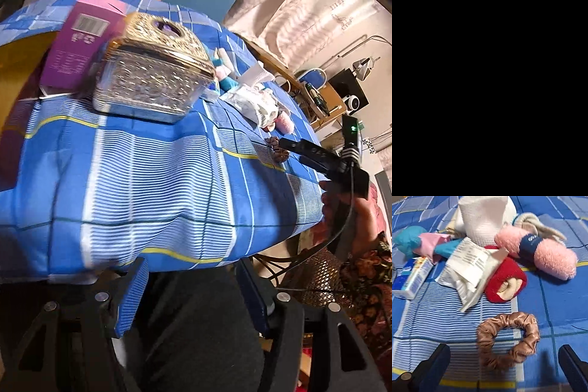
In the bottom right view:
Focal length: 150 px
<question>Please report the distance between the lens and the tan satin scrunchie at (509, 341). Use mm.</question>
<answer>That's 153 millimetres.</answer>
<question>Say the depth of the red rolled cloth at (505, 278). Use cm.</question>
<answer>The red rolled cloth at (505, 278) sits about 17.6 centimetres away.</answer>
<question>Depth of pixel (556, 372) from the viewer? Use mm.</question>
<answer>Estimated at 124 millimetres.</answer>
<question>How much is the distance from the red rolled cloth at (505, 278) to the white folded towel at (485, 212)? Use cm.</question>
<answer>That's roughly 10.8 centimetres.</answer>
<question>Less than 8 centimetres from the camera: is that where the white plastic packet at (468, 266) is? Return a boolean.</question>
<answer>false</answer>
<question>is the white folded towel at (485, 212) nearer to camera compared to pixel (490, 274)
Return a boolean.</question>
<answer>false</answer>
